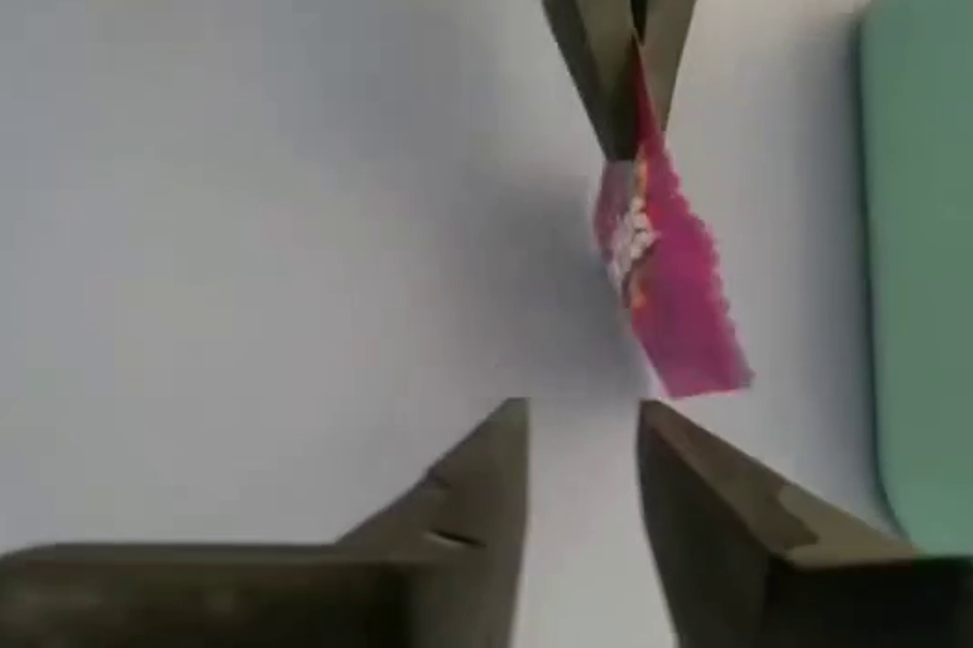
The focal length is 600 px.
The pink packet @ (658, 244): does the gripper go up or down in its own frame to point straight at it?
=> up
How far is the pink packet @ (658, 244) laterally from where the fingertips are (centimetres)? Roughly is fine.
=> 1 to the right
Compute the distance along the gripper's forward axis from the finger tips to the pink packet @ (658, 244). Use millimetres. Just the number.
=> 7
